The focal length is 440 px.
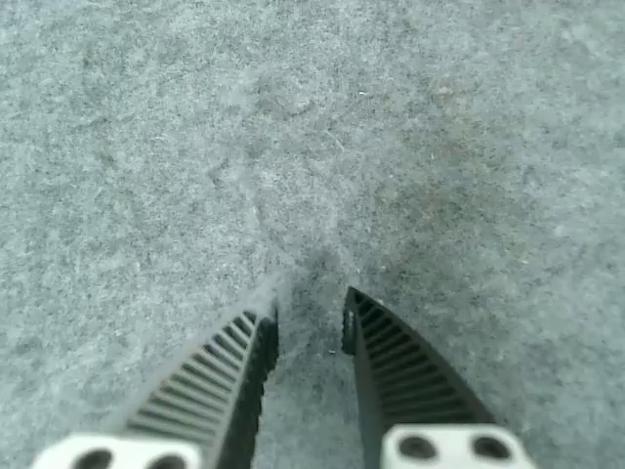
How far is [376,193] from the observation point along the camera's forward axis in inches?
6.76

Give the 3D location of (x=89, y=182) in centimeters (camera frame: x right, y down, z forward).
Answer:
(-8.8, -2.2, 17.6)

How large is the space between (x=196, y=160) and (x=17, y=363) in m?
0.098

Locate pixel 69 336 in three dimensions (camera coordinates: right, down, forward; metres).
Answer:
(-0.086, 0.036, 0.158)

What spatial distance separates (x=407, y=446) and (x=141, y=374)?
0.358 feet

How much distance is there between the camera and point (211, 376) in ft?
0.302

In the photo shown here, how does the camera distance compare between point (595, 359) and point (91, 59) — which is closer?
point (595, 359)

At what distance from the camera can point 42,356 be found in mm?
157

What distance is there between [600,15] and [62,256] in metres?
0.248

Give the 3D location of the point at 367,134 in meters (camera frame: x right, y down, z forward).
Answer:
(0.023, -0.042, 0.179)

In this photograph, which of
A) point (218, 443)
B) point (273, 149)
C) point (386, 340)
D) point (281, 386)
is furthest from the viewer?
point (273, 149)

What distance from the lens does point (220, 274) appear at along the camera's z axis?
0.164m

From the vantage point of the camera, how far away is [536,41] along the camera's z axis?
19.0 centimetres

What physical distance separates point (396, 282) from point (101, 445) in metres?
0.114

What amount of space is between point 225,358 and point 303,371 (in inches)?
2.35

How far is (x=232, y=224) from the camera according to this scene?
0.555ft

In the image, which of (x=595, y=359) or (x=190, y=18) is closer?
(x=595, y=359)

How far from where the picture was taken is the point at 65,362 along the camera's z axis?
156 mm

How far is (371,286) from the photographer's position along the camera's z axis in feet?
0.529

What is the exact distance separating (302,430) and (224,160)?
0.105m

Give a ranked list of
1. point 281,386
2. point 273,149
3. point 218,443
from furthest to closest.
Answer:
point 273,149, point 281,386, point 218,443

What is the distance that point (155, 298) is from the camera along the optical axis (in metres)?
0.162

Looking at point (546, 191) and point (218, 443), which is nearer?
point (218, 443)
